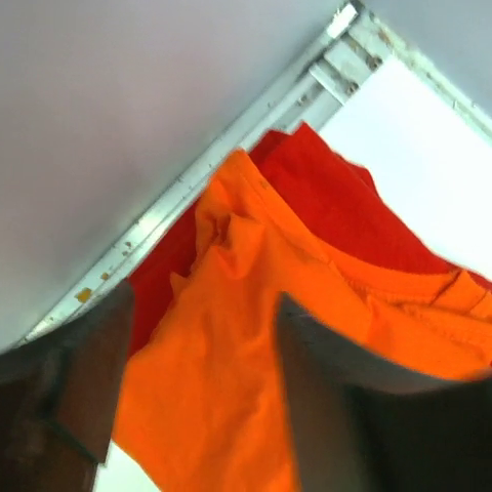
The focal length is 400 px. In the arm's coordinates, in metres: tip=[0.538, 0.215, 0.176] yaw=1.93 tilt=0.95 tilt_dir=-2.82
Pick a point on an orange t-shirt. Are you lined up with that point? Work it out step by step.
Orange t-shirt: at (200, 419)
Spot straight below the gripper: (199, 293)
Gap right in the image ≈ 0.001 m
Gap up in the image ≈ -0.077 m
Image right, in the arm's axes = (cos(yaw), sin(yaw)) = (cos(1.93), sin(1.93)) = (-0.352, 0.936)
Image up, in the arm's axes = (-sin(yaw), cos(yaw)) = (-0.936, -0.352)
Move = gap right * image right + gap up * image up = 0.001 * (-0.352, 0.936) + (-0.077) * (-0.936, -0.352) = (0.072, 0.028) m
New position = tip + move = (0.538, 0.215) + (0.072, 0.028) = (0.610, 0.243) m
Length of the move = sqrt(0.072^2 + 0.028^2) = 0.077 m
Lined up (within 0.02 m)? 0.077 >= 0.02, so no
